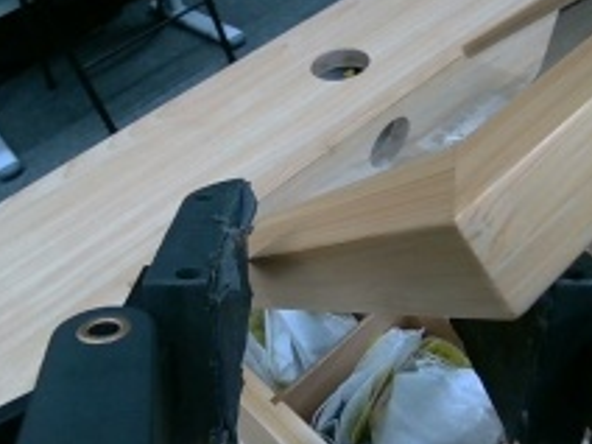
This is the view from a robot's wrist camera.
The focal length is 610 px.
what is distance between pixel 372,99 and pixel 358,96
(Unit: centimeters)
1.2 cm
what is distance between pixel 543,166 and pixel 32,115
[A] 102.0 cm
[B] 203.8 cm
B
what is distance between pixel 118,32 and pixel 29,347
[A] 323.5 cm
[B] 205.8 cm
B
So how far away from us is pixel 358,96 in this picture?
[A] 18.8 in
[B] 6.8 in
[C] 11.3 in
A
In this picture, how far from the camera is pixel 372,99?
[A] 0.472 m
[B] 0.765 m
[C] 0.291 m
A
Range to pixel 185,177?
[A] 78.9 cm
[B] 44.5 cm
B
